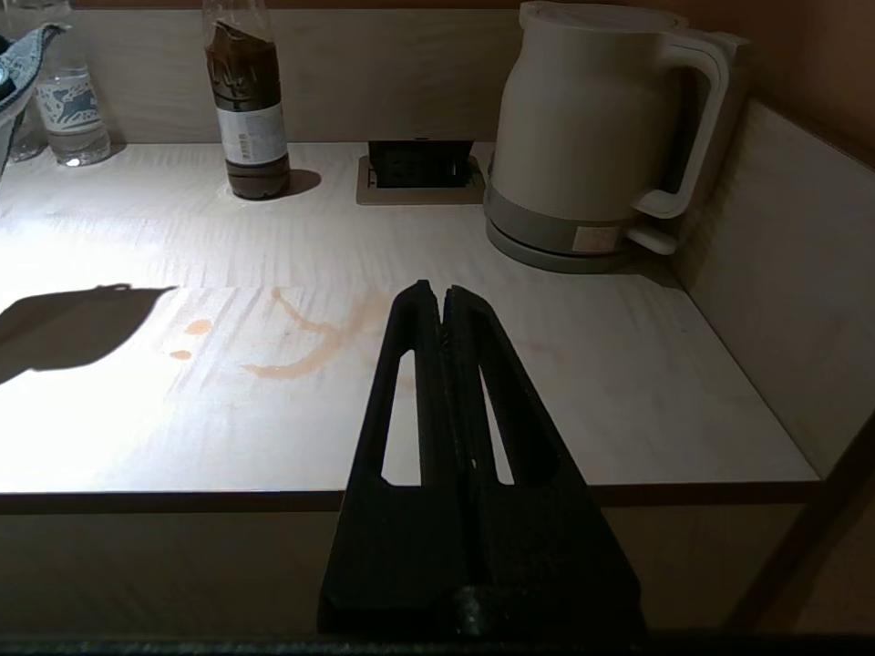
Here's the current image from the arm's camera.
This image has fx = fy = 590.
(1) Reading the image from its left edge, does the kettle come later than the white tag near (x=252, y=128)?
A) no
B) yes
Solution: B)
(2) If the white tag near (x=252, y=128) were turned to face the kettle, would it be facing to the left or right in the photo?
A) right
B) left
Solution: A)
